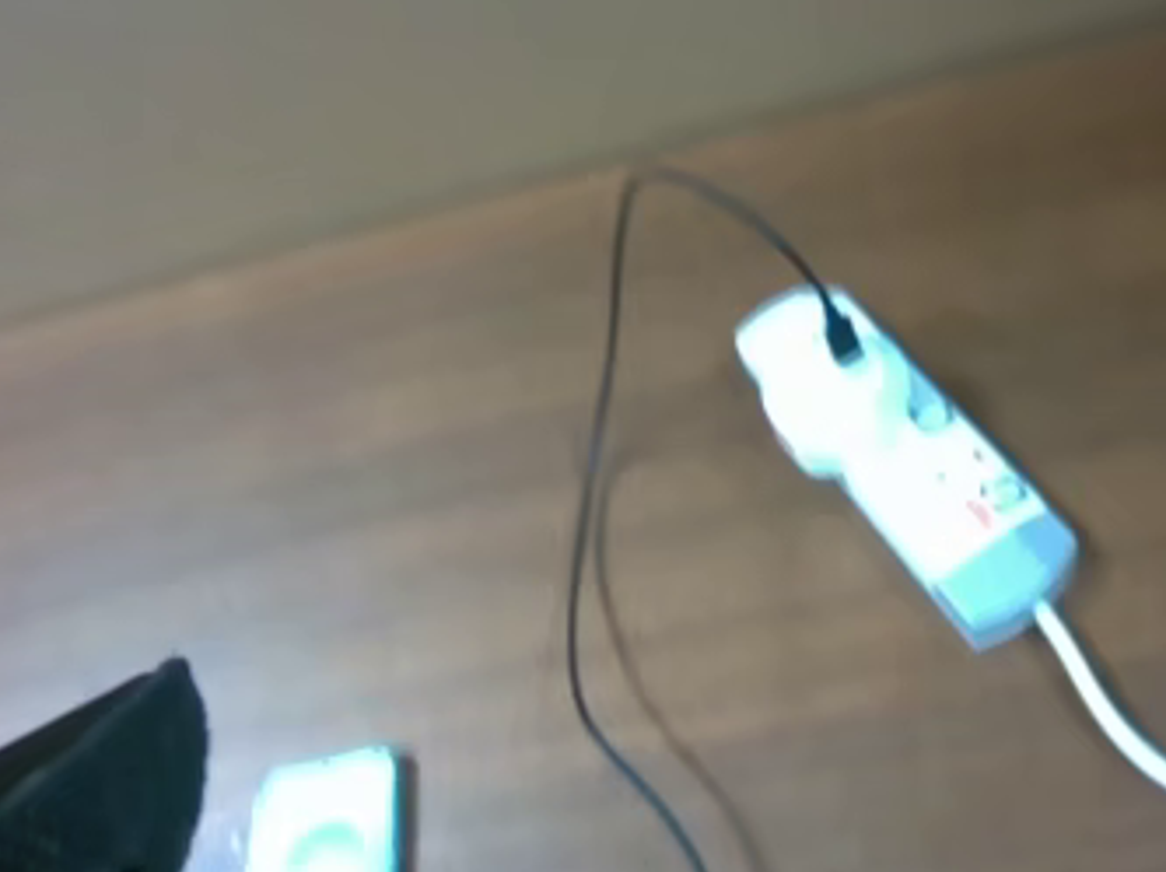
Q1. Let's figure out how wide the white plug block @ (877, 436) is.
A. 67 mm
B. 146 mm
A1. A

